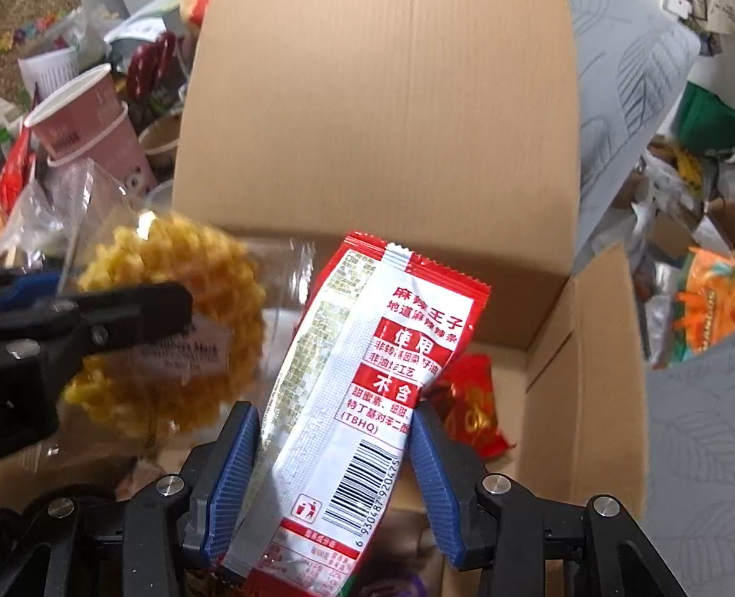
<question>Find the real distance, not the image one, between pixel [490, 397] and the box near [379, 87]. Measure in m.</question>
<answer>Around 0.174 meters.</answer>
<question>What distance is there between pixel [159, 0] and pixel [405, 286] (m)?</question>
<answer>Around 0.682 meters.</answer>
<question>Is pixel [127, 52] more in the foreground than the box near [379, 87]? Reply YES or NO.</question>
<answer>NO.</answer>
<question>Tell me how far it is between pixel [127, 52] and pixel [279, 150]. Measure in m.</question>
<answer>Around 0.381 meters.</answer>
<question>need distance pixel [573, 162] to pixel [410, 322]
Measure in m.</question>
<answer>Around 0.117 meters.</answer>
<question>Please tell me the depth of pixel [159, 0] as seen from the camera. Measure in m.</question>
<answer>Around 0.431 meters.</answer>
